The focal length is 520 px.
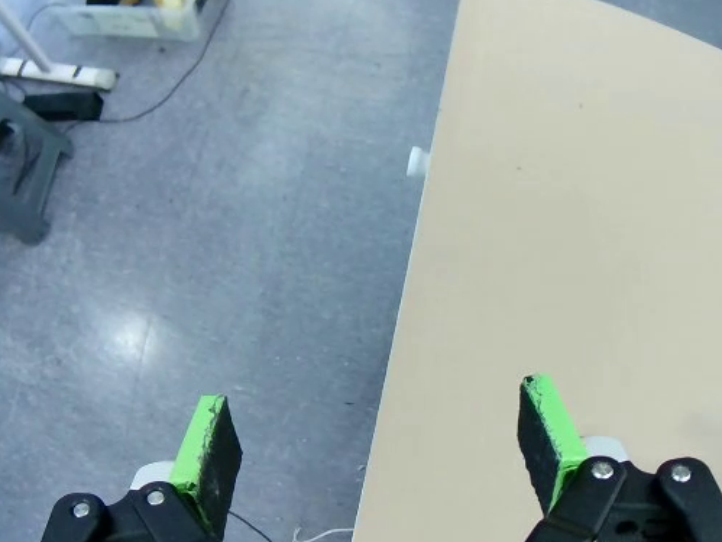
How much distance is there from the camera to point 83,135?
1.502m

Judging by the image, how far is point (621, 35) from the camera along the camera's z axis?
463 millimetres

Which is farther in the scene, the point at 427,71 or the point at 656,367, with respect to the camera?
the point at 427,71

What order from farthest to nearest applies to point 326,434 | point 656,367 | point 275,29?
point 275,29 > point 326,434 > point 656,367

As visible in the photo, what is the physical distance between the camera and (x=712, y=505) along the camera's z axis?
77mm

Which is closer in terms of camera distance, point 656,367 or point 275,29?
point 656,367

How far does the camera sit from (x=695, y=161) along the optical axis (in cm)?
43.2

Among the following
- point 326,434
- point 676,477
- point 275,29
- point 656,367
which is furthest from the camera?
point 275,29

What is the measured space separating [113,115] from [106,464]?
1059mm

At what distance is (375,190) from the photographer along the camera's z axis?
1.430 meters

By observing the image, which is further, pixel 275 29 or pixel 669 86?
pixel 275 29

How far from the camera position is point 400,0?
1564mm

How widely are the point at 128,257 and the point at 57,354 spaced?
1.210 ft

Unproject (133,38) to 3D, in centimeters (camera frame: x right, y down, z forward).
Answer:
(-79.8, -79.3, 157.1)

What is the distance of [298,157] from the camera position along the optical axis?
1456mm

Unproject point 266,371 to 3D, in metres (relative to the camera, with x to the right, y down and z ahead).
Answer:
(-0.249, 0.262, 1.339)

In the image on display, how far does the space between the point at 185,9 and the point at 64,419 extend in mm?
1261

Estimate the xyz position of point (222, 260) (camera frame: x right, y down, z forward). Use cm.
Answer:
(-38.3, -3.0, 140.3)

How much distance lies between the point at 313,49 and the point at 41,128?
2.887ft

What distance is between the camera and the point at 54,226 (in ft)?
4.745

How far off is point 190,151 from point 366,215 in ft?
1.853

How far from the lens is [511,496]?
1.203 ft

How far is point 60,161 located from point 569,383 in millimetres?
1653
